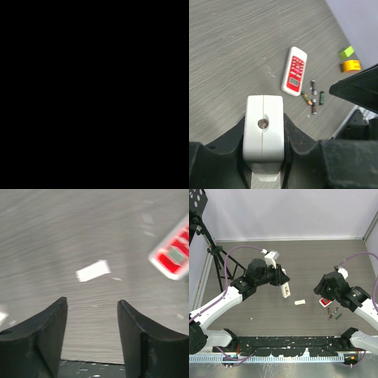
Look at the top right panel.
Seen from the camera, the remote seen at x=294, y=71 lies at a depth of 45.3 cm.
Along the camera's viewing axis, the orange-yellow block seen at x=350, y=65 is 57.7 cm out.
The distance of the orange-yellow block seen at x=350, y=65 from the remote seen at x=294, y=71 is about 23.0 cm.
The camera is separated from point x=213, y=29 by 36.5 cm.
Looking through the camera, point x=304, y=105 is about 47.1 cm away.
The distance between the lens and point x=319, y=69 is 53.6 cm.
